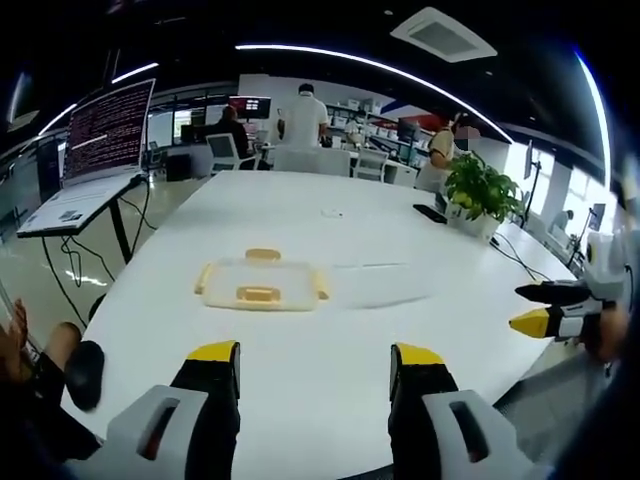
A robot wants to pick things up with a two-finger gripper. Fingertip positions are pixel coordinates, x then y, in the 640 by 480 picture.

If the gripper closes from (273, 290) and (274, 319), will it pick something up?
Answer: Yes

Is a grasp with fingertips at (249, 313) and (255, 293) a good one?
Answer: Yes

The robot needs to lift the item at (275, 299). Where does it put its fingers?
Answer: [[228, 299], [286, 307]]

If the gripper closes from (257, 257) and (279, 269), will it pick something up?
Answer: No

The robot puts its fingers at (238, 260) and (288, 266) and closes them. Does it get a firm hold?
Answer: Yes

